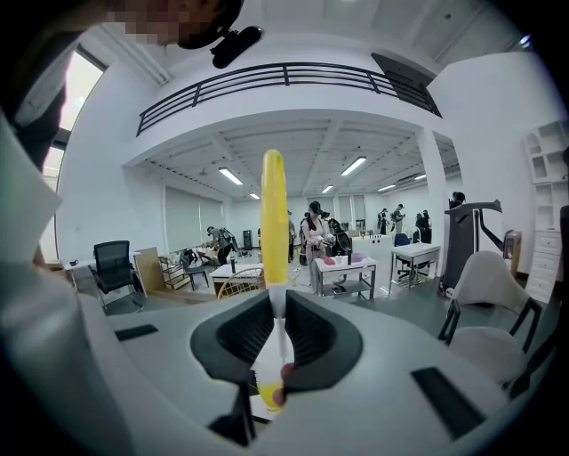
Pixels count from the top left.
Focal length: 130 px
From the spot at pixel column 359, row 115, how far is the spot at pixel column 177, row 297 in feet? About 13.8 ft.
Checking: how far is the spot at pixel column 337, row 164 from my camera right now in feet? About 11.6 ft.
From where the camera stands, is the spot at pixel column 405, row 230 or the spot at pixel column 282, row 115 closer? The spot at pixel column 282, row 115.
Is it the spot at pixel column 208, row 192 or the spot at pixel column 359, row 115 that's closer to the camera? The spot at pixel column 359, row 115.
